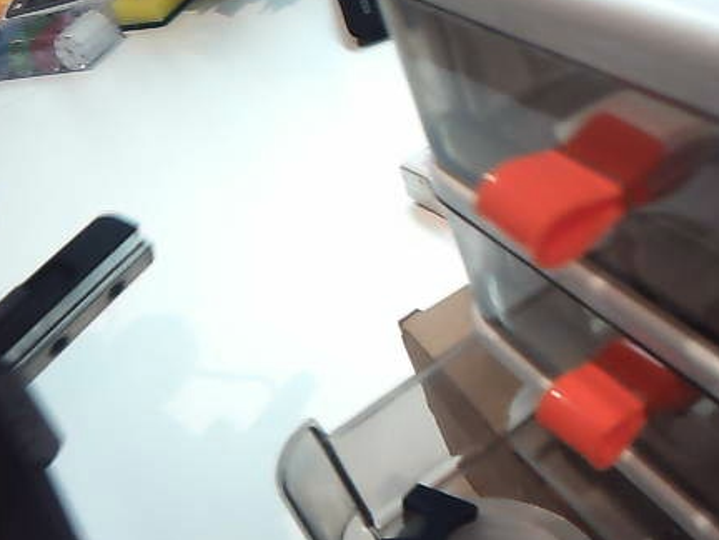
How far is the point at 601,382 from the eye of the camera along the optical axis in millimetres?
138

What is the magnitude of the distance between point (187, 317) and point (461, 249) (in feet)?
1.109

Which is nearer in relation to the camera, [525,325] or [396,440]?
[525,325]

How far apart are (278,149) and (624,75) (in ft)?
1.757

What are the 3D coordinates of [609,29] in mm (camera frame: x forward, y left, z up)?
(89, -29, 28)

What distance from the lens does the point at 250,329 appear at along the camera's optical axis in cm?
45.9

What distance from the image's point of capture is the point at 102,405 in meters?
0.450

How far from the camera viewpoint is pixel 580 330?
0.154 meters

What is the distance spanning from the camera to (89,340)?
50.2 cm

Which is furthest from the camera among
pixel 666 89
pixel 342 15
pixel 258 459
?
pixel 342 15

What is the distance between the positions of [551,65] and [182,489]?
332 mm

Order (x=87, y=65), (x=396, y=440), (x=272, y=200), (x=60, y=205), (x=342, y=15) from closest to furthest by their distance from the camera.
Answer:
(x=396, y=440)
(x=272, y=200)
(x=60, y=205)
(x=342, y=15)
(x=87, y=65)

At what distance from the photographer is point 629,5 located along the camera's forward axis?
8.6cm

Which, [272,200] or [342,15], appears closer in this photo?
[272,200]

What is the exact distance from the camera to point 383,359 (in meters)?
0.403

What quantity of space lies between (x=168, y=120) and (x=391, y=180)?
28.3cm

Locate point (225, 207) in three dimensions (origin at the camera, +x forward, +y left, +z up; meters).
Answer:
(0.572, 0.100, 0.047)

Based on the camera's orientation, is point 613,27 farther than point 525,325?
No

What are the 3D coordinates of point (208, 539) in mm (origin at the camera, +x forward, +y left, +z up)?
(355, 70, -126)

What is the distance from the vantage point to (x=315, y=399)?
39.9cm

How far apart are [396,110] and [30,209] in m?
0.330

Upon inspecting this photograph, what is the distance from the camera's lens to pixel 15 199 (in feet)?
2.283

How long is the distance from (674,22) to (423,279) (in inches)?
14.24
